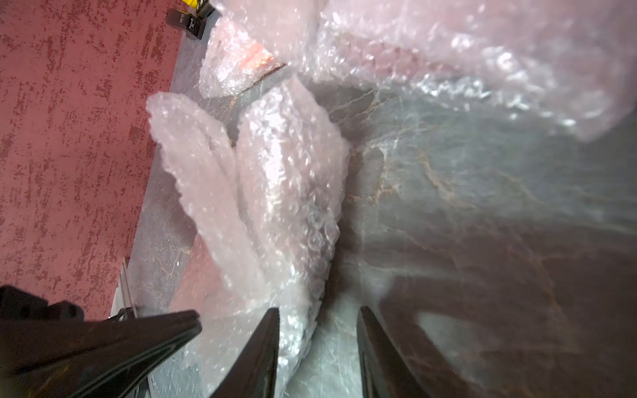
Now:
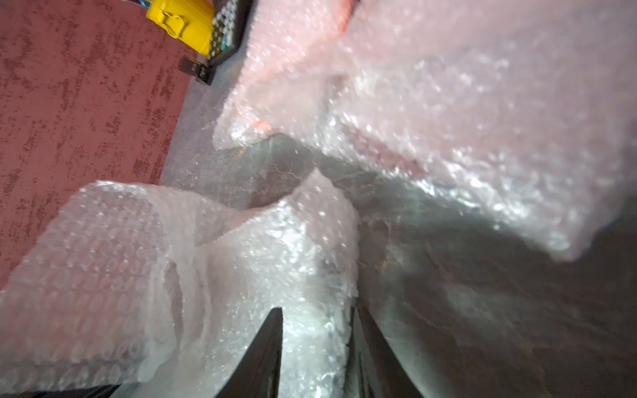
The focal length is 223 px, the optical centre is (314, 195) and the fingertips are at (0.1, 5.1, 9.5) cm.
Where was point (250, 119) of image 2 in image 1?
[236, 56]
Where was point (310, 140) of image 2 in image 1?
[298, 64]
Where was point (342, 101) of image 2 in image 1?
[333, 3]
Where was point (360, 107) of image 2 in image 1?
[353, 3]
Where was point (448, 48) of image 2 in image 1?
out of view
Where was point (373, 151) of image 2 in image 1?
[366, 59]
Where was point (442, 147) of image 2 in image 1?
[447, 15]
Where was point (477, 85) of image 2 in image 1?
out of view
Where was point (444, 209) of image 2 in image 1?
[447, 122]
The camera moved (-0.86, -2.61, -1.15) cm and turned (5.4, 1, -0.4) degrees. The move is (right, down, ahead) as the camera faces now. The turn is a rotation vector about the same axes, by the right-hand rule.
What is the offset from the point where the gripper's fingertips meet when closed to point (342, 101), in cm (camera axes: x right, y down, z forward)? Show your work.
Match in image 1: (333, 3)
Lens distortion: small
Corrected for the turn = (333, 3) rotated by (-5.4, -1, 0.4) degrees = (329, 37)
Parallax in y = 37 - 101 = -64 px
Pixels from centre = 37 - 195 = -158 px
Depth = (focal length * move down - pixels from centre * move ahead) / parallax = (223 * (-2.61) - (-158) * (-1.15)) / (-64) = (-582.03 - 181.7) / (-64) = -763.73 / (-64) = 11.9 cm
Right of the camera ≈ 1.5 cm
Down from the camera ≈ -4.6 cm
Offset = (right, down, depth) - fingertips = (1.5, -4.6, 11.9) - (0.1, 5.1, 9.5) = (1.4, -9.7, 2.4) cm
Is that point where the fingertips would close? no
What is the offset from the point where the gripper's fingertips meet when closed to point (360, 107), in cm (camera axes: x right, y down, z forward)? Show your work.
Match in image 1: (353, 3)
Lens distortion: small
Corrected for the turn = (353, 3) rotated by (-5.4, -1, 0.4) degrees = (348, 38)
Parallax in y = 38 - 107 = -69 px
Pixels from centre = 38 - 195 = -157 px
Depth = (focal length * move down - pixels from centre * move ahead) / parallax = (223 * (-2.61) - (-157) * (-1.15)) / (-69) = (-582.03 - 180.55) / (-69) = -762.58 / (-69) = 11.1 cm
Right of the camera ≈ 2.3 cm
Down from the camera ≈ -4.1 cm
Offset = (right, down, depth) - fingertips = (2.3, -4.1, 11.1) - (0.1, 5.1, 9.5) = (2.2, -9.2, 1.6) cm
Is that point where the fingertips would close? no
